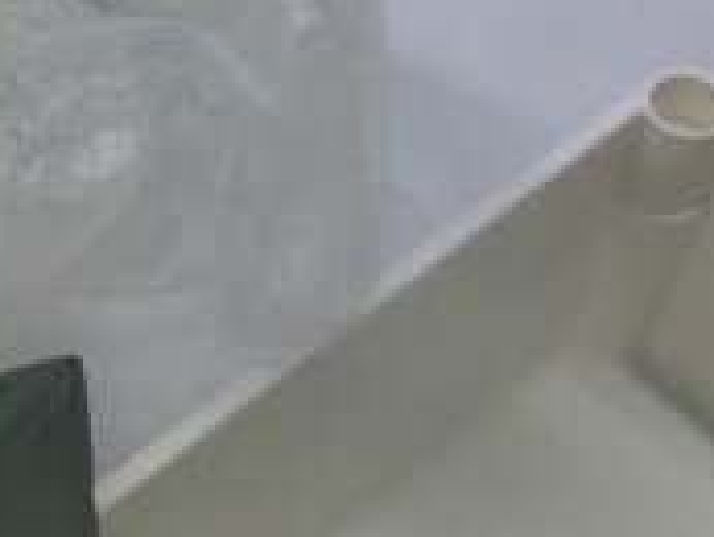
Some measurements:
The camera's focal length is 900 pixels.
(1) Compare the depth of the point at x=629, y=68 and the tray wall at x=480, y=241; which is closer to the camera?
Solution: tray wall at x=480, y=241
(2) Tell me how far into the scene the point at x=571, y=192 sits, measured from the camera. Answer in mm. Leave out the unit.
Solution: 182
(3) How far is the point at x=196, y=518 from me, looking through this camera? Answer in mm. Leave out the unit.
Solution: 158
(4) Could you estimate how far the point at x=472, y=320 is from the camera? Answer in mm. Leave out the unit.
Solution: 187
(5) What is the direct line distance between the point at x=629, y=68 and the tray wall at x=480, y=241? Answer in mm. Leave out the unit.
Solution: 161
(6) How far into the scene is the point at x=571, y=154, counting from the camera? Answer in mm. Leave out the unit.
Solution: 175
